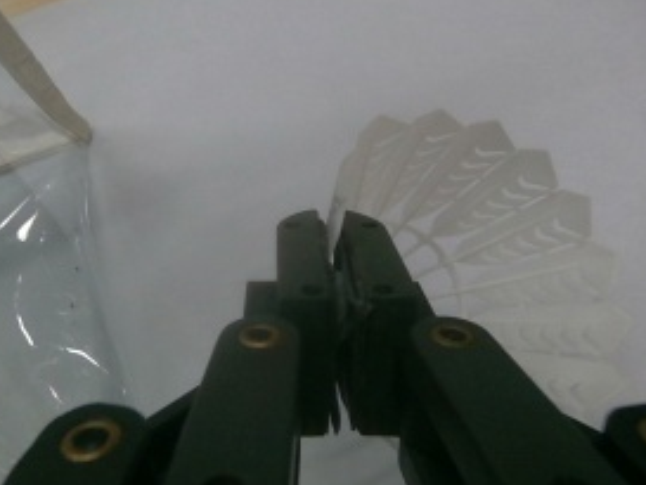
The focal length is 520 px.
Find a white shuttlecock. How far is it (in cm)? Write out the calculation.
Position in the image: (474, 207)
Edge pixels: (363, 132), (622, 334)
Apparent size = sqrt((622 - 363)^2 + (334 - 132)^2) = 328 px
Real size: about 10.5 cm
Depth = focal length * real size / apparent size = 520 * 10.5 / 328 = 16.6 cm
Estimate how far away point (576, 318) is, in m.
0.15
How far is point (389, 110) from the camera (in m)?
0.21
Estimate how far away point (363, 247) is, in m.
0.10
